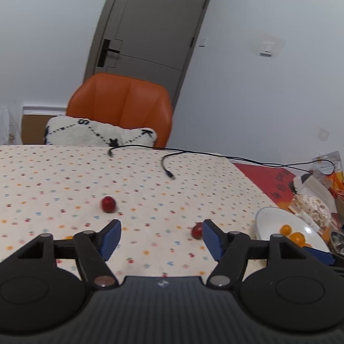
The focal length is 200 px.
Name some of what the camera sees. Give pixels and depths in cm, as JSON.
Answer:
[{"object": "white cushion", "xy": [100, 130], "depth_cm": 75.9}, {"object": "orange chair", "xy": [122, 108], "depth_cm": 86.7}, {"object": "red mat", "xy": [267, 179], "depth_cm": 65.1}]

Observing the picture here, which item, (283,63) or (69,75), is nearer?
(283,63)

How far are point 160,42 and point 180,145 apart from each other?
0.95 meters

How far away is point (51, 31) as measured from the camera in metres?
0.99

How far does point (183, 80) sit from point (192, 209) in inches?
65.39

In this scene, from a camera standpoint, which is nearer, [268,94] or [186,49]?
[268,94]

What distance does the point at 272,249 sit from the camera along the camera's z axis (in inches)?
3.09

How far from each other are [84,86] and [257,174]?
0.81 metres

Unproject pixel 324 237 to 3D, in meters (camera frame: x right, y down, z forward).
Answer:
(0.415, 0.172, 0.392)

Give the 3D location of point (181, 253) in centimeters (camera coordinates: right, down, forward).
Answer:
(1.4, 11.5, 26.0)

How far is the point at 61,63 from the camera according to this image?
118.5 cm

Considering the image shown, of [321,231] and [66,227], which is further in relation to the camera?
[321,231]

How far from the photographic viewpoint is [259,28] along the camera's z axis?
96.4cm

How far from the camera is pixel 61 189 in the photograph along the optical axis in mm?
290

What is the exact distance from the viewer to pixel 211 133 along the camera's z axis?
4.692 feet

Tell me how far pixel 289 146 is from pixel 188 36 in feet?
4.43

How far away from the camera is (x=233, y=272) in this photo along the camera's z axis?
0.215 ft

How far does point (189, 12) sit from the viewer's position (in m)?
1.36
